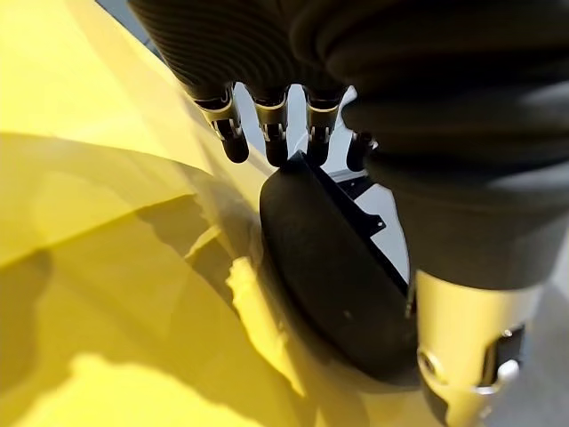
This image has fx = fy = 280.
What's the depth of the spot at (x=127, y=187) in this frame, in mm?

95 millimeters.

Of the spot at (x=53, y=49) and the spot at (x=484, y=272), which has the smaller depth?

The spot at (x=484, y=272).

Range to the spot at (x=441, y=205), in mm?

52 millimeters.

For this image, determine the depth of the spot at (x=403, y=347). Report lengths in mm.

102 millimeters.

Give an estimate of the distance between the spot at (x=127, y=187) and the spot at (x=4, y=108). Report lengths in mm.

37 millimeters.

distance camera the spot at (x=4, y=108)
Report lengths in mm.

78 millimeters.

